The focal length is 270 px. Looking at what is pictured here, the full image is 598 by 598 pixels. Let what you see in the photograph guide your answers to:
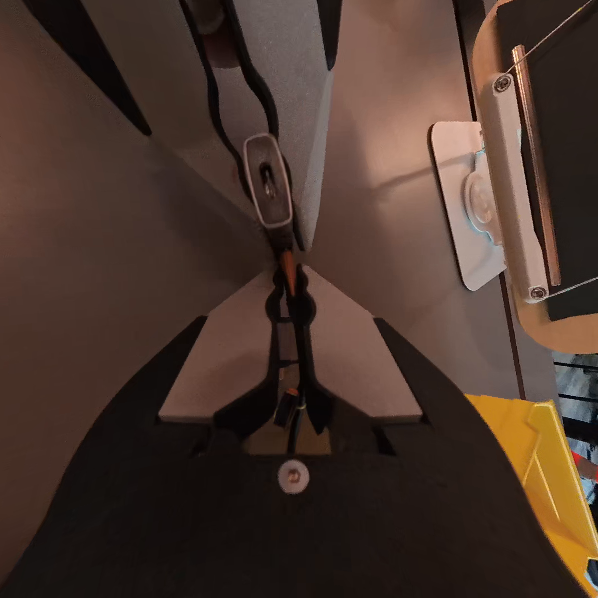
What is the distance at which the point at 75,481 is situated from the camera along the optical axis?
52 mm

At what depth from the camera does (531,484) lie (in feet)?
0.98

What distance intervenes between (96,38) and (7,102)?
0.341ft

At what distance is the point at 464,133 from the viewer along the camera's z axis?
1.238ft

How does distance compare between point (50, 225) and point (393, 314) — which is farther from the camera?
point (393, 314)

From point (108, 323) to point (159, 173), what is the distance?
0.10 meters

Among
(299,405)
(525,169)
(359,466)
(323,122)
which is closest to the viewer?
(359,466)

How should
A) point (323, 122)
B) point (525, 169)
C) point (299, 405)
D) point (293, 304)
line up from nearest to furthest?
point (323, 122) < point (293, 304) < point (299, 405) < point (525, 169)

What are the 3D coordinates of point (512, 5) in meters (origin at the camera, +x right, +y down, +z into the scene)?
(0.180, -0.249, 0.225)

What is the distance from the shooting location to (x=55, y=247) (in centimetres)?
13.5

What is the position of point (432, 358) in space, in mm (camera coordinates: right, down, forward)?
(156, 68, 322)

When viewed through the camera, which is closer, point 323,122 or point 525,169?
point 323,122

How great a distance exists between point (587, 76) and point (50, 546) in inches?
15.71

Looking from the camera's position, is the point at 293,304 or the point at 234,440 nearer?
the point at 234,440

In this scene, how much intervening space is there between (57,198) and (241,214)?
4.04 inches

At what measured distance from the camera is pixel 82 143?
142 mm

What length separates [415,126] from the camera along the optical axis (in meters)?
0.32

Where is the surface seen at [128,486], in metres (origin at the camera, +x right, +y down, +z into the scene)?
(-0.033, 0.036, 0.052)

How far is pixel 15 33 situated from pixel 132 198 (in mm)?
90

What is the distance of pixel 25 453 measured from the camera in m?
0.13

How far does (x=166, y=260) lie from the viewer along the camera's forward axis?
6.48 inches

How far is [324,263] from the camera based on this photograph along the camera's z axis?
0.24m

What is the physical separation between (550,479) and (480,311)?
197 mm
